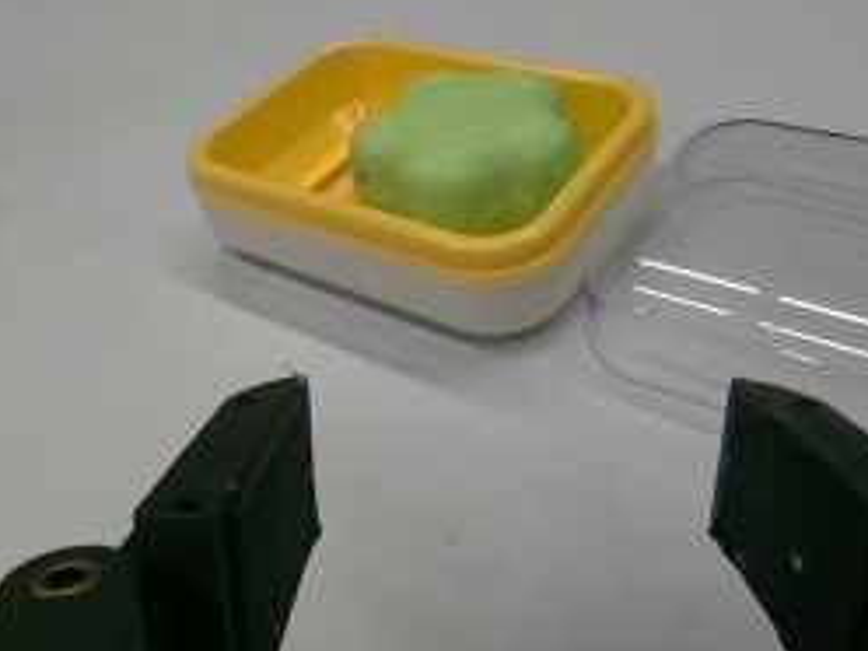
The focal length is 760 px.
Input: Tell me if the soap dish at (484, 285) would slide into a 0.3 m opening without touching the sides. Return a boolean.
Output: True
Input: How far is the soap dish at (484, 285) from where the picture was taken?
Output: Somewhere near 18.9 cm.
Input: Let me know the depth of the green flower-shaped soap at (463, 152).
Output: The camera is 19.7 cm from the green flower-shaped soap at (463, 152).
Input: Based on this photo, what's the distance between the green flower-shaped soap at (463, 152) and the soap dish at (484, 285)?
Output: Straight line: 3.7 cm.
